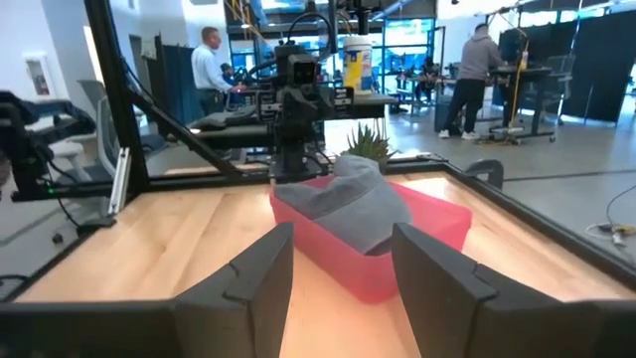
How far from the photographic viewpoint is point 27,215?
7.636 feet

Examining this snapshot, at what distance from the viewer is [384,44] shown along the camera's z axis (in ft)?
15.738

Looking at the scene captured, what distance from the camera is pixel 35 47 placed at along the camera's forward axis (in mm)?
2727

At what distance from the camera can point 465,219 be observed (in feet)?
1.306

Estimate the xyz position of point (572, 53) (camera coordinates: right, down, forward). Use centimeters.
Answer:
(361.4, -179.3, 449.3)

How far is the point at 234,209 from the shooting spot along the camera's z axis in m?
0.631

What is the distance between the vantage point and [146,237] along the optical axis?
536 mm

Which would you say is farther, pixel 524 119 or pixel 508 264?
pixel 524 119

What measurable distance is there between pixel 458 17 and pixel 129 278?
17.351 ft

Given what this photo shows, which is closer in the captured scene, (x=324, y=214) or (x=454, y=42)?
(x=324, y=214)

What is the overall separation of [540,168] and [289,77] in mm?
3376

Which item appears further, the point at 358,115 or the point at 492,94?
the point at 492,94

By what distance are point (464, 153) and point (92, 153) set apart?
3.472m

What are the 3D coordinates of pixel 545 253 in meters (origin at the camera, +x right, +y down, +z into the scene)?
(0.314, 0.099, 0.439)

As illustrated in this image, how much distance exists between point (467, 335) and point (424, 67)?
16.946 ft

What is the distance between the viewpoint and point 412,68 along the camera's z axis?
15.658 ft

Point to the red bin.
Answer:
[436, 224]

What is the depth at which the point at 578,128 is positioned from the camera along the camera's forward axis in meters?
4.566
